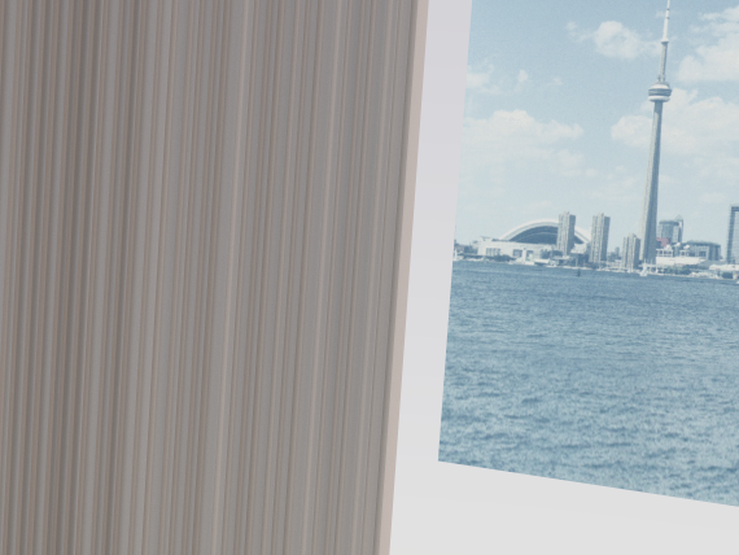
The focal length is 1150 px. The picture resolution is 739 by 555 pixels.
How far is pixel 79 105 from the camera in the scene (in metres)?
2.57

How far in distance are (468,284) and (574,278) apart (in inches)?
126

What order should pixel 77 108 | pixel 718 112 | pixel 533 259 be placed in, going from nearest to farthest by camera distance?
pixel 77 108 → pixel 718 112 → pixel 533 259

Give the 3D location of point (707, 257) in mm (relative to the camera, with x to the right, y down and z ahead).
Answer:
(9038, -530, 30791)

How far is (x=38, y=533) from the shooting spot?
2601mm

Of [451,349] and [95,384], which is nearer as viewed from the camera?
[95,384]

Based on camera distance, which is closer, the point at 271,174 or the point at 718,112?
the point at 271,174

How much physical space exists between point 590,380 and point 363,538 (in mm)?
30214

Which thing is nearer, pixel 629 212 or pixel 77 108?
pixel 77 108

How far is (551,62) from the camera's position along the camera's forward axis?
32742 millimetres

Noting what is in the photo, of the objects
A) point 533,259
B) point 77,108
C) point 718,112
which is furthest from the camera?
point 533,259

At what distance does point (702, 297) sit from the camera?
30.8 meters

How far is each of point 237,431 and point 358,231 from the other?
536 mm

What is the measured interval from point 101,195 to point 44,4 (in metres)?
0.43

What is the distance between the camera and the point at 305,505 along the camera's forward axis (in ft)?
8.64

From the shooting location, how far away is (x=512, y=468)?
33.1 metres

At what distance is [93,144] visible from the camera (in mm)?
2593

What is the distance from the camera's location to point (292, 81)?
260 centimetres

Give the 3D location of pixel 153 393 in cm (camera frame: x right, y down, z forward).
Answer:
(-49, 26, 260)

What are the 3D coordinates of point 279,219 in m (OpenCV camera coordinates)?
(-0.21, -0.13, 2.64)

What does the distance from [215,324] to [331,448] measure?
0.39 m

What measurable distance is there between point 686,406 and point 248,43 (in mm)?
29973

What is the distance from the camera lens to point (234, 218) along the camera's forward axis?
102 inches
